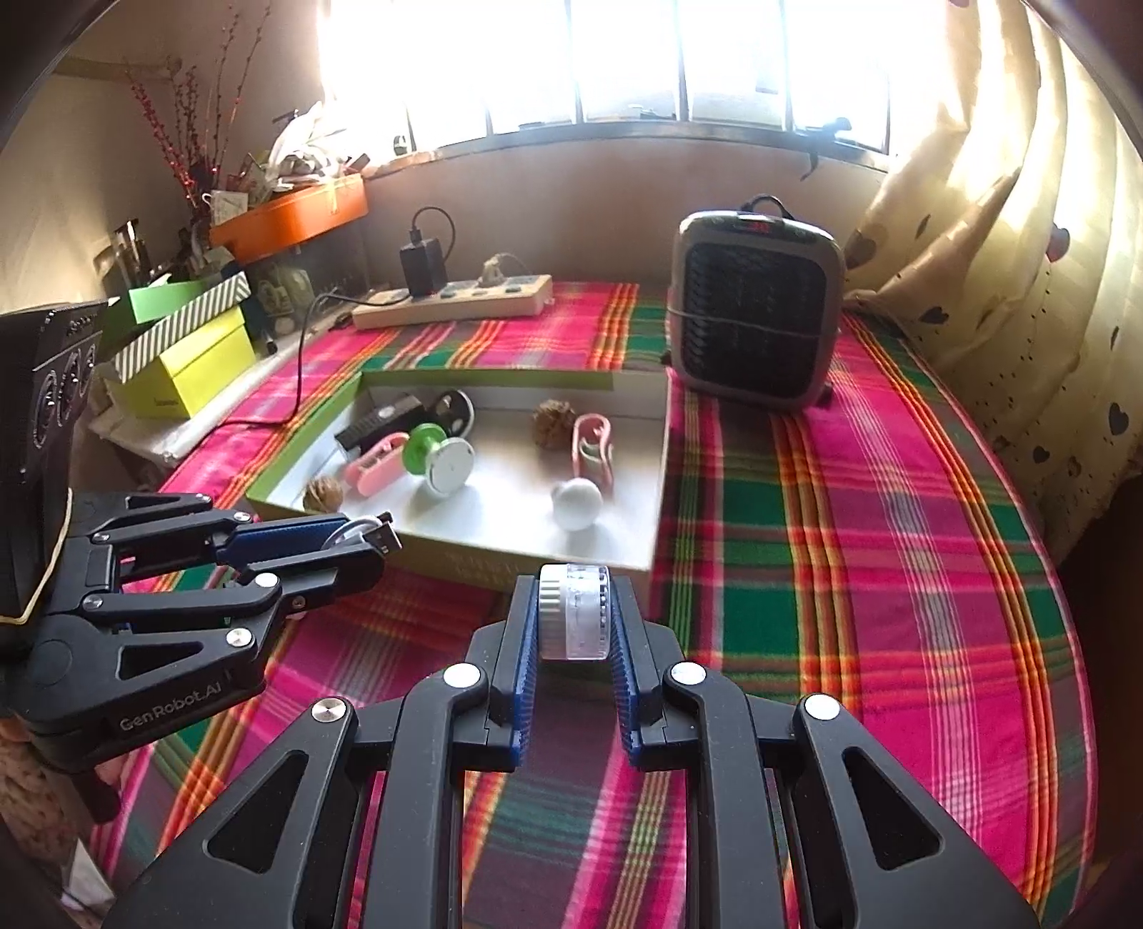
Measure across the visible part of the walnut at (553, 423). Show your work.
True span ~ 2.9 cm
Endpoints: (552, 448), (555, 400)
Span in pixels = sqrt((555 - 552)**2 + (448 - 400)**2) = 48 px
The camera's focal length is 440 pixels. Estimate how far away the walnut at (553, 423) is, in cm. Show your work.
Depth = focal length * true span / span in pixels = 440 * 2.9 / 48 = 26.6 cm
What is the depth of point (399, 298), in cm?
50.0
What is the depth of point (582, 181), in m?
0.491
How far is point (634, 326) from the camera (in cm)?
41.1
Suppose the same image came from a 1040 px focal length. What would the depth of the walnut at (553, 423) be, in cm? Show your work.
Depth = focal length * true span / span in pixels = 1040 * 2.9 / 48 = 62.8 cm
